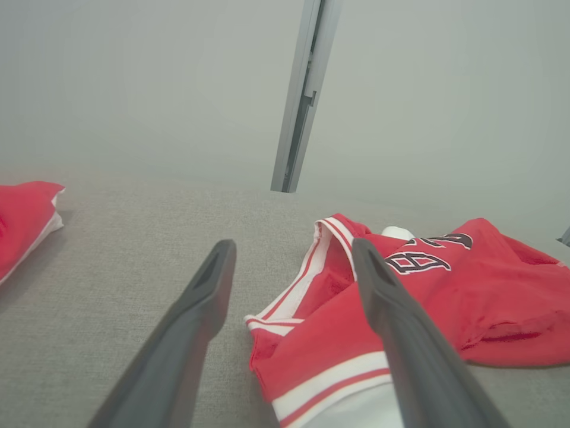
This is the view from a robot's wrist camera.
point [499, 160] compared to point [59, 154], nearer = Point [59, 154]
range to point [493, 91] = 70.0 cm
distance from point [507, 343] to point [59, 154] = 87.9 cm
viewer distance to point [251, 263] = 28.7 cm
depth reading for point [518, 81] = 68.9 cm
